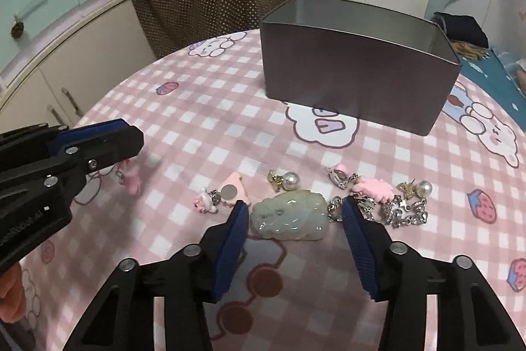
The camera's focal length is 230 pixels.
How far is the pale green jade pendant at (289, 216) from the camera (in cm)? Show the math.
Real size ≈ 2.8 cm
Endpoints: (289, 190), (289, 240)
Size in pixels = 240 - 190 = 50 px
Depth = focal length * real size / size in pixels = 230 * 2.8 / 50 = 12.9 cm
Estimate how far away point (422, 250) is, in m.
0.111
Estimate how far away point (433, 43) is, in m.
0.174
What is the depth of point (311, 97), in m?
0.178
